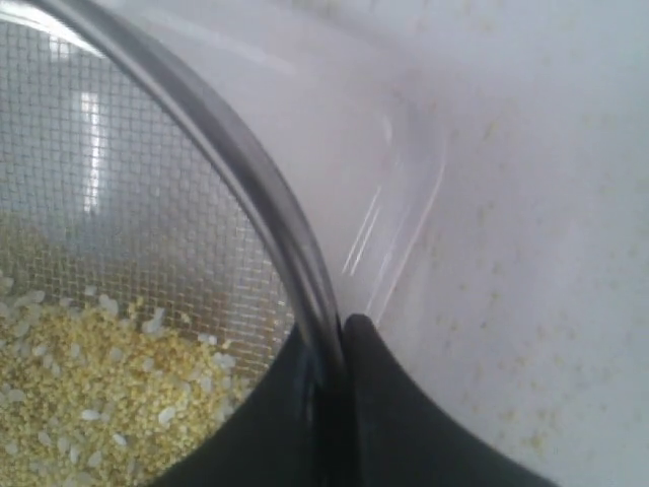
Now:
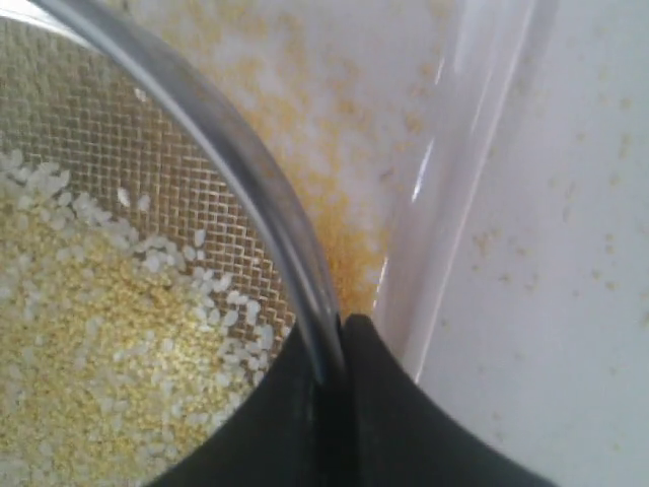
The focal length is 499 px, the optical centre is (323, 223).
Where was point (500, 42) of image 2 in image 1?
[410, 210]
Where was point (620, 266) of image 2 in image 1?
[480, 392]
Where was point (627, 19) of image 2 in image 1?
[499, 213]
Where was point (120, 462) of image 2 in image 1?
out of view
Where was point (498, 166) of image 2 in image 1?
[399, 300]
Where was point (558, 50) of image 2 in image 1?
[450, 224]
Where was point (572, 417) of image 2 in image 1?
out of view
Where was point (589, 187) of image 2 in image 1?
[463, 327]
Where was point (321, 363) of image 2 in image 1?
on the gripper
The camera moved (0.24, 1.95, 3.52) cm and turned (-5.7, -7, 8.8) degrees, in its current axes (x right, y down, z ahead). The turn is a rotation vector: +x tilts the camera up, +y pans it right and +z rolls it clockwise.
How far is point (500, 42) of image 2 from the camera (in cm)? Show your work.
Same point in image 1: (410, 210)
Lens distortion: small
Without the rotation = (410, 210) rotated by (5.7, 7, -8.8) degrees = (468, 141)
Shift in y = 141 − 42 = 99 px
Pixels from centre = 141 − 223 = -82 px
Depth = (focal length × move down − pixels from centre × move ahead) / shift = (499 × 1.95 − (-82) × 3.52) / 99 = (973.05 − (-288.64)) / 99 = 1261.69 / 99 = 12.7 cm
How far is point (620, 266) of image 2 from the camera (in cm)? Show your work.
Same point in image 1: (480, 392)
Lens distortion: small
Without the rotation = (480, 392) rotated by (5.7, 7, -8.8) degrees = (566, 314)
Shift in x = 566 − 620 = -54 px
Pixels from centre = 566 − 323 = 243 px
Depth = (focal length × move right − pixels from centre × move ahead) / shift = (499 × 0.24 − 243 × 3.52) / (-54) = (119.76 − 855.36) / (-54) = -735.6 / (-54) = 13.6 cm
